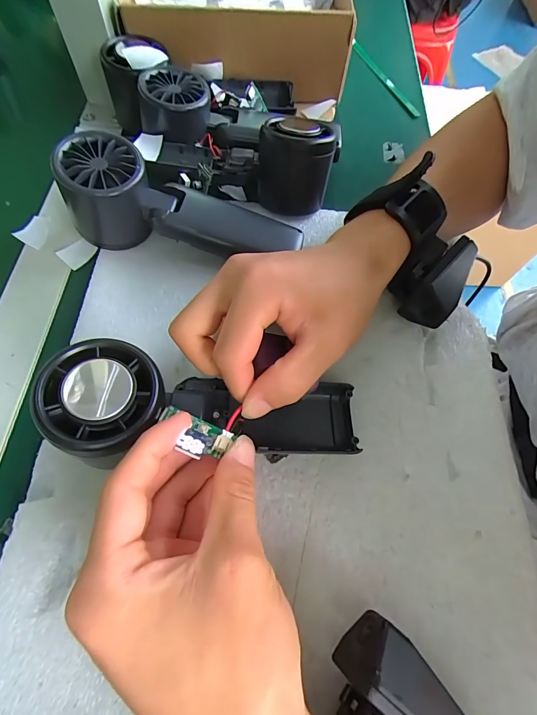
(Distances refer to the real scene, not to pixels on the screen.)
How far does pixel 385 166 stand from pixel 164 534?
346 millimetres

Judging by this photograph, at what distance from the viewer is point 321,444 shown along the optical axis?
204 mm

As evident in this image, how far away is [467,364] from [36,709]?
0.292m

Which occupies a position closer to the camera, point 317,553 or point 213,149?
point 317,553

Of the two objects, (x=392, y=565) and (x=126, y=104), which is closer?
(x=392, y=565)

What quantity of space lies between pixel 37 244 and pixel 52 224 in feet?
0.066

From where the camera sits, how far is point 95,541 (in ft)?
0.403

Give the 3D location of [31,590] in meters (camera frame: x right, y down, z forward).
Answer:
(-0.117, 0.116, 0.174)

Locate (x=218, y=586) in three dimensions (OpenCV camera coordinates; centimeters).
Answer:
(-1.7, 7.9, 12.0)

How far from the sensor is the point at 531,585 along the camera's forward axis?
18.7 cm

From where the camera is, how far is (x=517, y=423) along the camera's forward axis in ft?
1.001

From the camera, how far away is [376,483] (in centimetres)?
20.5

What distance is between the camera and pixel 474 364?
236mm

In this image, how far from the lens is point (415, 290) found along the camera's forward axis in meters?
0.224

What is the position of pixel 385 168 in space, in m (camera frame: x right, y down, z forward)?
(0.109, -0.176, 0.327)

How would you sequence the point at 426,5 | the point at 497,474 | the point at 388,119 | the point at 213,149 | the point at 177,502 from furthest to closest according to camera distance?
the point at 426,5
the point at 388,119
the point at 213,149
the point at 497,474
the point at 177,502

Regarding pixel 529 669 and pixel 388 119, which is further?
pixel 388 119

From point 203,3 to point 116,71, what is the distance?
0.140 metres

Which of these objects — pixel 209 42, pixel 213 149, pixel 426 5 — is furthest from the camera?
pixel 426 5

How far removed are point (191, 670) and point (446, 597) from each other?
14.1 cm

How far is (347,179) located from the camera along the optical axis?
1.031 ft

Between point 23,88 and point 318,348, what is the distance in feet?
1.546

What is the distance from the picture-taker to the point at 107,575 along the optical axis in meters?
0.115
